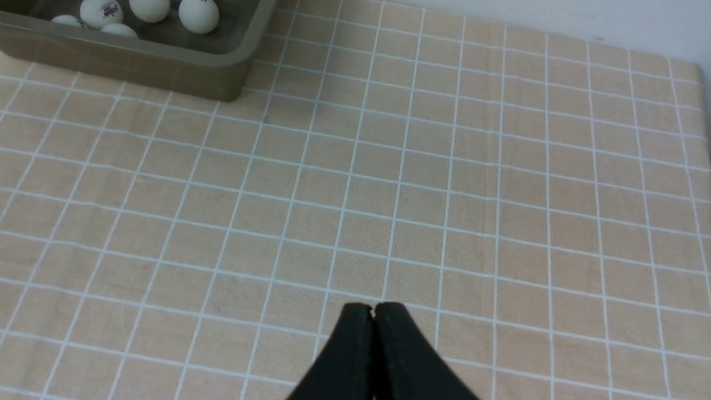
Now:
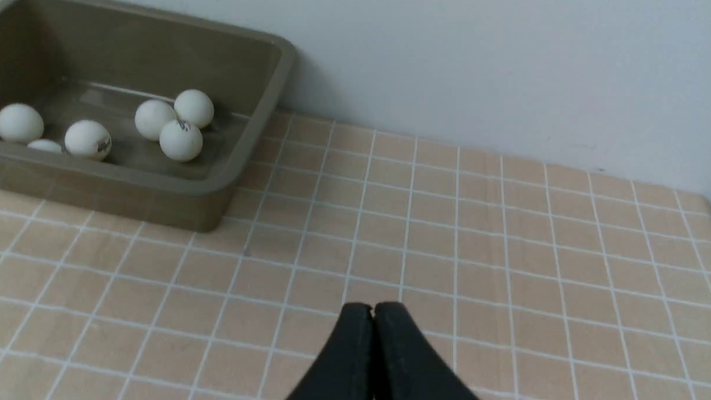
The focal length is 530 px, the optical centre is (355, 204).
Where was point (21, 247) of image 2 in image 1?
[66, 115]
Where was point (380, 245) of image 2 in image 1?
[385, 112]
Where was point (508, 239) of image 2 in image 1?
[504, 106]
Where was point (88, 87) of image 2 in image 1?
out of view
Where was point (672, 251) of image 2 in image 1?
[655, 116]
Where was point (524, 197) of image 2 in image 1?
[523, 66]
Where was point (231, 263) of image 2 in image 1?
[252, 128]
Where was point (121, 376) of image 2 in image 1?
[168, 220]
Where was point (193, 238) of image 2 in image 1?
[217, 107]
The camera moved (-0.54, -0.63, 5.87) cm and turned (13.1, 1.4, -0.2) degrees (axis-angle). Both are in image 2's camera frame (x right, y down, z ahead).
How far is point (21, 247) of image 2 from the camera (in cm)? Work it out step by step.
In image 1: (66, 115)
Lens distortion: small
Corrected for the turn = (66, 115) rotated by (-13.1, -1.4, 0.2) degrees = (53, 236)
Parallax in x = 53 - 21 = 32 px
Pixels from centre = 53 - 355 = -302 px
Depth = (focal length × move right - pixels from centre × move ahead) / parallax = (530 × (-0.54) - (-302) × 5.87) / 32 = (-286.2 - (-1772.74)) / 32 = 1486.54 / 32 = 46.5 cm
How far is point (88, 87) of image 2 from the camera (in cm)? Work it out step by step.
In image 1: out of view, so can't triangulate
Depth ≈ 60.1 cm
